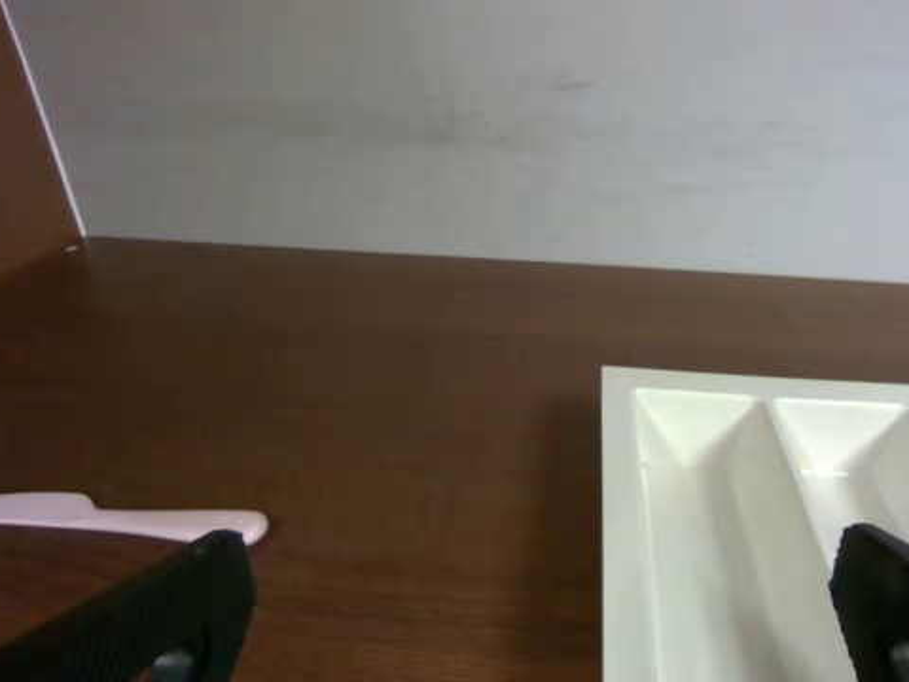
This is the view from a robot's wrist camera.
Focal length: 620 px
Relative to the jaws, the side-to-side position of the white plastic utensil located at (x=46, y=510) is two hundred sixty-four millimetres to the left.
